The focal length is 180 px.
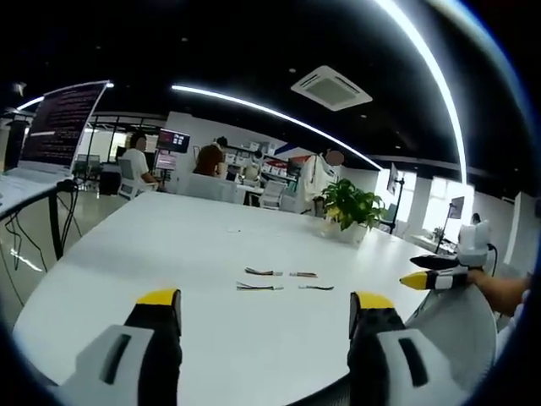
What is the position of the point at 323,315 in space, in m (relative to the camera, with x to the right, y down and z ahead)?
(0.106, 0.200, 0.285)

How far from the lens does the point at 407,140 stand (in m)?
2.954

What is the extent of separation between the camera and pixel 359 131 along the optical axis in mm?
3652

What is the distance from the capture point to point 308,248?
0.670 m

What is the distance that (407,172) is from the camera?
4410 mm

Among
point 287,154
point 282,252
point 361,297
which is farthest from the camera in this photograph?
point 287,154

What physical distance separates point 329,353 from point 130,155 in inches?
97.89

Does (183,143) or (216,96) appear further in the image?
(216,96)

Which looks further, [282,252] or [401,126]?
[401,126]

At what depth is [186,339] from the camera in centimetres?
17.0

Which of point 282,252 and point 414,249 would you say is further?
point 414,249

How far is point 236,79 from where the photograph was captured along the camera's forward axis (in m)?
2.729

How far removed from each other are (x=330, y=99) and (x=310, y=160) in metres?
1.601

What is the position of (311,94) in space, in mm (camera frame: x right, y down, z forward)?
(731, -1945, 2462)

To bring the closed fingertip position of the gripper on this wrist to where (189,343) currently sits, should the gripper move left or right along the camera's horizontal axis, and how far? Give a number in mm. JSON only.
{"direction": "left", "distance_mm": 98}

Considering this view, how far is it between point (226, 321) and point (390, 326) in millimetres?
236

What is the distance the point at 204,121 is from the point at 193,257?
5.755 metres

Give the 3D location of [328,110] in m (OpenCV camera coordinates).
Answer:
(1.276, -2.109, 3.175)

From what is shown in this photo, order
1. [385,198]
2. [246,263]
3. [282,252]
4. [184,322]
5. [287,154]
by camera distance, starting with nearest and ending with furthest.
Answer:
[184,322], [246,263], [282,252], [385,198], [287,154]

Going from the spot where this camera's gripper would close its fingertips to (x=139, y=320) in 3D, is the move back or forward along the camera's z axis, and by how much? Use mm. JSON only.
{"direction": "back", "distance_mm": 64}

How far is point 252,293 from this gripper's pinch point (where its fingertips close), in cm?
22.8

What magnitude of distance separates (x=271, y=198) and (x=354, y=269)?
9.060ft

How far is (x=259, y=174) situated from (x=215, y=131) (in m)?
2.187

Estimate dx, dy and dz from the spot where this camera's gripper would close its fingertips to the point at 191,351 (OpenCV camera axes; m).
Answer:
(-0.092, 0.124, 0.030)

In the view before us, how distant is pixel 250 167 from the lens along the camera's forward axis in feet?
14.598

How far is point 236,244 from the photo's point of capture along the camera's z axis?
55.6 cm

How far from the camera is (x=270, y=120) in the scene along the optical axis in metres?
4.910
